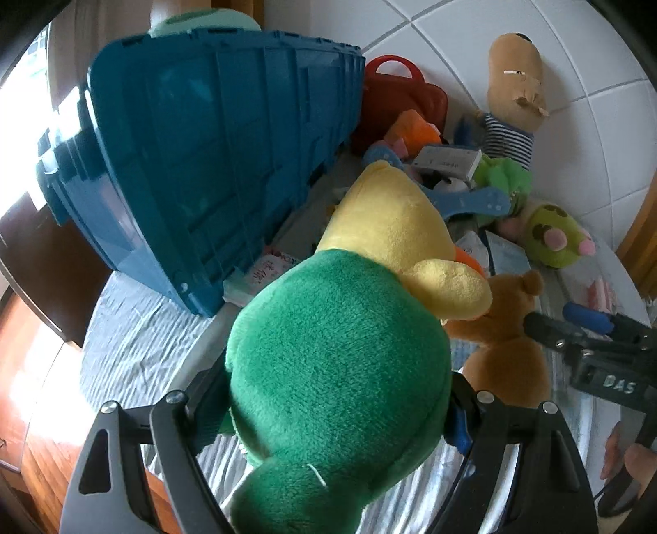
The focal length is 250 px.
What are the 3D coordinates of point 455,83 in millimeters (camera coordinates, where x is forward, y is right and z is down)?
(479, 358, -546)

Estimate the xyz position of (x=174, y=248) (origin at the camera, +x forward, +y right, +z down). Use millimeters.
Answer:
(151, -107, -20)

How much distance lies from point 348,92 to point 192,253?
38.3 centimetres

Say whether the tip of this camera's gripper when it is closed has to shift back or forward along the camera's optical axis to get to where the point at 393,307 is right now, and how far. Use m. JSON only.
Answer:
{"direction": "back", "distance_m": 0.045}

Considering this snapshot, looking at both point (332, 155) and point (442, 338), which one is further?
point (332, 155)

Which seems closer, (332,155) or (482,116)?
(332,155)

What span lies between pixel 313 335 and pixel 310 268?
32 mm

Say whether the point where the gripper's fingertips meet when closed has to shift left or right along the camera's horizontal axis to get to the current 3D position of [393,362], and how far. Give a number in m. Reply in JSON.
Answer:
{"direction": "right", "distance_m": 0.020}

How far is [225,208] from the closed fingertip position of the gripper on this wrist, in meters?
0.135

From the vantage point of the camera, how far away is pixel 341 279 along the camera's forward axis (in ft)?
0.306

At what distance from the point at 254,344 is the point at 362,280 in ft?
0.150

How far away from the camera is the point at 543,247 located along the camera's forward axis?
1.023 ft

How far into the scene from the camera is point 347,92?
34.9 cm

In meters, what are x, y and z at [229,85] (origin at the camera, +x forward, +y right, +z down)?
(0.132, -0.071, -0.139)

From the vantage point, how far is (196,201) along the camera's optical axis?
0.154 metres

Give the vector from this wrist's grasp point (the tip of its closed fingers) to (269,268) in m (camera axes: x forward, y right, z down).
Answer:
(0.161, -0.069, -0.046)

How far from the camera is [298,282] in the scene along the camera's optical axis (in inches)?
3.69

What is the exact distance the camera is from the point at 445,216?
334 mm

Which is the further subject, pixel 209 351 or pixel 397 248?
pixel 209 351

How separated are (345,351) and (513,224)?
0.475 metres

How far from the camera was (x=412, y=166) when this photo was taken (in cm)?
40.9

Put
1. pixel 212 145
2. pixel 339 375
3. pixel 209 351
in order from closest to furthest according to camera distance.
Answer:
pixel 339 375 < pixel 212 145 < pixel 209 351

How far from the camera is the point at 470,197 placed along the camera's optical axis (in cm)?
32.5

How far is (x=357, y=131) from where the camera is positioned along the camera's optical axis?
56.2 centimetres

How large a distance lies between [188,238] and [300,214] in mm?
273

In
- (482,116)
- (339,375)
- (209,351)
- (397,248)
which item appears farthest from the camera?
(482,116)

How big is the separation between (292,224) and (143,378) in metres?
0.316
